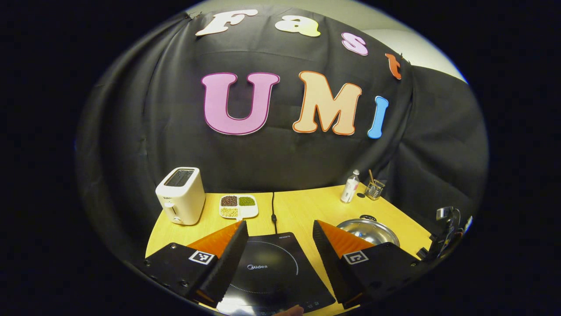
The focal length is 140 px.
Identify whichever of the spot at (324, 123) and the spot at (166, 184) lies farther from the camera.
The spot at (324, 123)

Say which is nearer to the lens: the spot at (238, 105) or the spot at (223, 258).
The spot at (223, 258)

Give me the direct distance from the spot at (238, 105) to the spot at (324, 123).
14.4 inches

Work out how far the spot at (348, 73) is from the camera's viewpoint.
19.4 inches

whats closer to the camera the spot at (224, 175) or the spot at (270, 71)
The spot at (270, 71)

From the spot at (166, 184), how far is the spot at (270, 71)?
23.7 inches

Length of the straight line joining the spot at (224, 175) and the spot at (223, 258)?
22.1 inches

